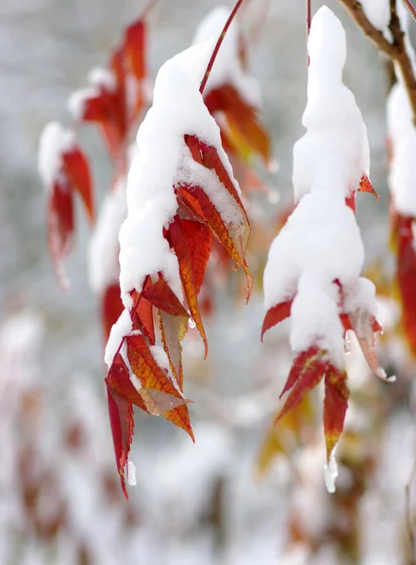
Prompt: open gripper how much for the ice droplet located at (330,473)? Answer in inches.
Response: I'd estimate 0.2 in.

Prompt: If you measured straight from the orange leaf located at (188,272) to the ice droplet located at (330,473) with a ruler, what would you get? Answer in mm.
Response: 110 mm

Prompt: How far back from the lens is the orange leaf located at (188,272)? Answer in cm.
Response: 44.0 cm, roughly.

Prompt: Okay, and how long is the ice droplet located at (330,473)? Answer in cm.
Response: It's about 2.0 cm long.

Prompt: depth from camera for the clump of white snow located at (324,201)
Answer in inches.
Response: 17.7 in, roughly.

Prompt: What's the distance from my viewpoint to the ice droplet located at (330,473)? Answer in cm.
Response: 44.7 cm or so.

